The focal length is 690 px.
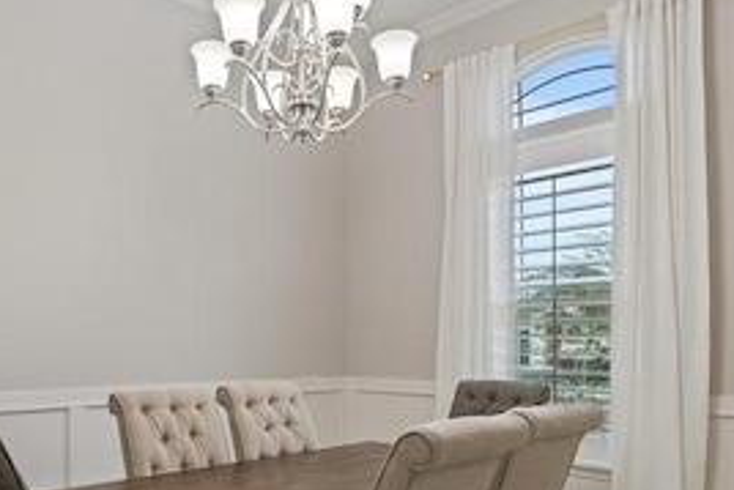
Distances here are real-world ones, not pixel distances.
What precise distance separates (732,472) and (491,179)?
6.10 feet

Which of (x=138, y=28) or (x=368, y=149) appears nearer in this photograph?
(x=138, y=28)

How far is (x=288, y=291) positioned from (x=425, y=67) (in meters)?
1.63

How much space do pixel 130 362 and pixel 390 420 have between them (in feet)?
5.88

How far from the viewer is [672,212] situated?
11.1 ft

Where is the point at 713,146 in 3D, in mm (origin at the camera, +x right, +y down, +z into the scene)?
(1515, -397, 3444)

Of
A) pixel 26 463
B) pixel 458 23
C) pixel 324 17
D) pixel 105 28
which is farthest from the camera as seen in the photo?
pixel 458 23

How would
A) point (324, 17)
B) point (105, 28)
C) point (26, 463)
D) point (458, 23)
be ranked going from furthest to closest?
point (458, 23), point (105, 28), point (26, 463), point (324, 17)

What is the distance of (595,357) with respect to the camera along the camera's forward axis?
3702 millimetres

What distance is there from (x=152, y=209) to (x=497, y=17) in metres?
2.24

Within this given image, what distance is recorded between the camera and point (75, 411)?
3176mm

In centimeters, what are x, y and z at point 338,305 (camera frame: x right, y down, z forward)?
(-23, 45, 472)

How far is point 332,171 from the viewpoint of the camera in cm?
481

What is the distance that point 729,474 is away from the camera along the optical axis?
3184 millimetres

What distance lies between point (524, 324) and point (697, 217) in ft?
3.38

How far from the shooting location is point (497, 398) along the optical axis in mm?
3008

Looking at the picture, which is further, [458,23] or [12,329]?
[458,23]

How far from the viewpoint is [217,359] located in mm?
3891

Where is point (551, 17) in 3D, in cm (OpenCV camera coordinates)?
(93, -116, 406)

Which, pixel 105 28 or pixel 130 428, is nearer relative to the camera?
pixel 130 428

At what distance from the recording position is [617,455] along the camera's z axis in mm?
3372

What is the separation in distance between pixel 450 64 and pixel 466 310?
1449mm

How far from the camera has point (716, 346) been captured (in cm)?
331
